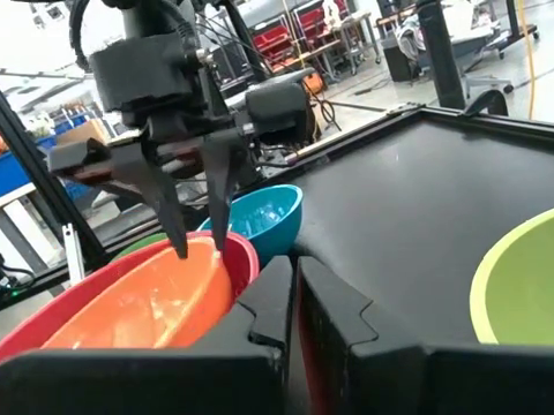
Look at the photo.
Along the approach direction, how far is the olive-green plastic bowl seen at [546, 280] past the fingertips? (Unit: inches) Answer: roughly 2.4 in
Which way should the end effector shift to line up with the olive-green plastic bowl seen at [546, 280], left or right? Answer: right
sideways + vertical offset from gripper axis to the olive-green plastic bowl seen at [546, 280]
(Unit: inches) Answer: right by 5.2 in, down by 1.6 in
